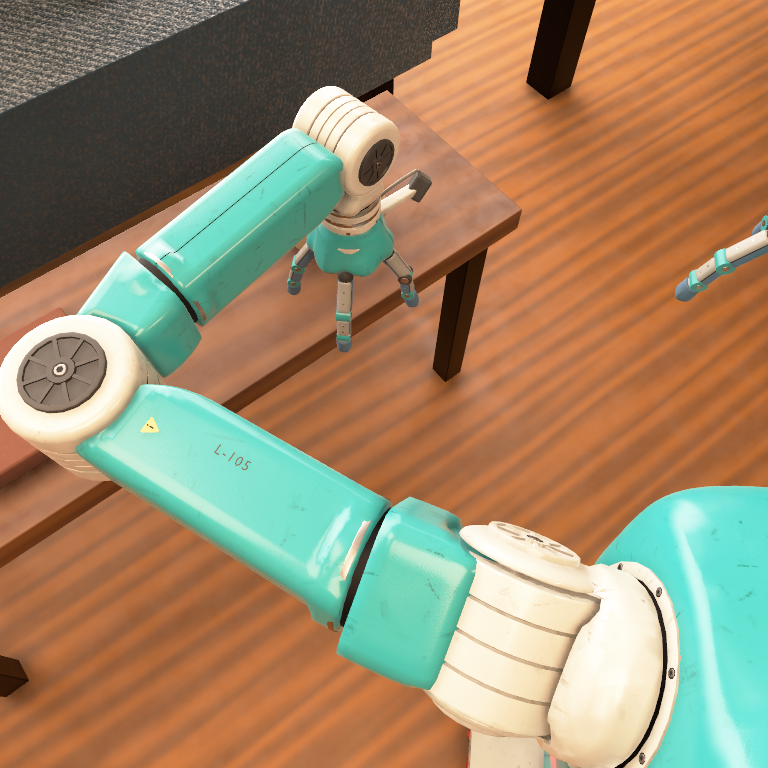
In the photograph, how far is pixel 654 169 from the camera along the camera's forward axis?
1.62 m

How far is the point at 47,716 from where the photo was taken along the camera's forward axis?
1.08 metres

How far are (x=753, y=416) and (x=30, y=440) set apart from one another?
128.2 cm

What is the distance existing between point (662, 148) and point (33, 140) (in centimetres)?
133.8

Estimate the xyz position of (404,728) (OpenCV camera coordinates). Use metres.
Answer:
(0.031, 0.529, 1.077)

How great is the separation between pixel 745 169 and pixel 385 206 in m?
1.30

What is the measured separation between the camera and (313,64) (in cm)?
131.9

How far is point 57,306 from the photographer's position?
2.888ft

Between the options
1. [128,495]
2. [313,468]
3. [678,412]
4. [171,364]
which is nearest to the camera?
[313,468]

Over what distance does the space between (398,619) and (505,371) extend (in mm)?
1027

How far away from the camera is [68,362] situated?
0.45m

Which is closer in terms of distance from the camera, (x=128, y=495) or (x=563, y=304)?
(x=128, y=495)

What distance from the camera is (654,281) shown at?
1473 millimetres

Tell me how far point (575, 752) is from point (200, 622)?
2.961ft

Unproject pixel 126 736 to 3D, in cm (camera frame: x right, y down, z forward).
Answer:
(-39.2, 53.7, 106.8)

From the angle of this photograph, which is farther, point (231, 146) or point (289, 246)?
point (231, 146)

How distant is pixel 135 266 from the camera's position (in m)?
0.50

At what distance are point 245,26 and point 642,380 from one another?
959mm

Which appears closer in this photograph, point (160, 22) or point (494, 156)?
point (160, 22)

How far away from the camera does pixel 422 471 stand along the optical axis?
4.172 ft

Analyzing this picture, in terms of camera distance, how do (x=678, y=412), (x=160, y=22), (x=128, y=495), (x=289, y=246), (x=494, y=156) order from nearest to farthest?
(x=289, y=246) → (x=160, y=22) → (x=128, y=495) → (x=678, y=412) → (x=494, y=156)

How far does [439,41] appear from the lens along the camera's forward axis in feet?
5.97

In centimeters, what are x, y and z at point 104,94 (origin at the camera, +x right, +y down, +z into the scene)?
(-43.4, -45.0, 109.0)
